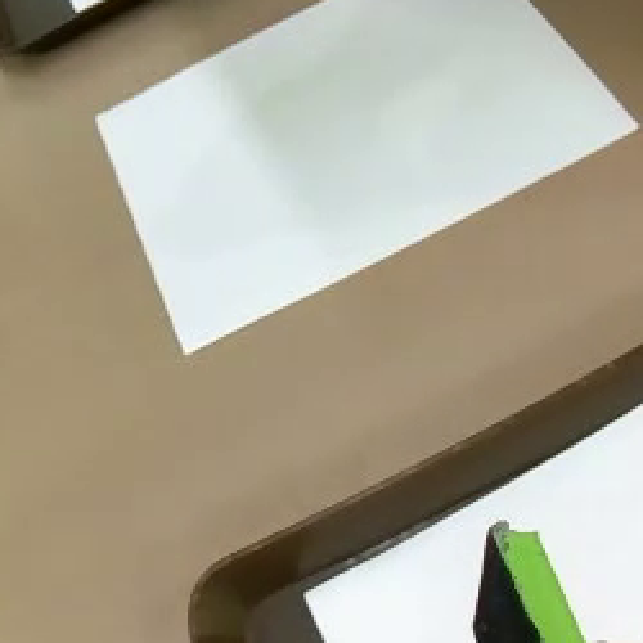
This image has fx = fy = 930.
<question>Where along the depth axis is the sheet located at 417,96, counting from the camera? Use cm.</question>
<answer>55.7cm</answer>
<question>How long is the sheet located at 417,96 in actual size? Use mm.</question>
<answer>291mm</answer>
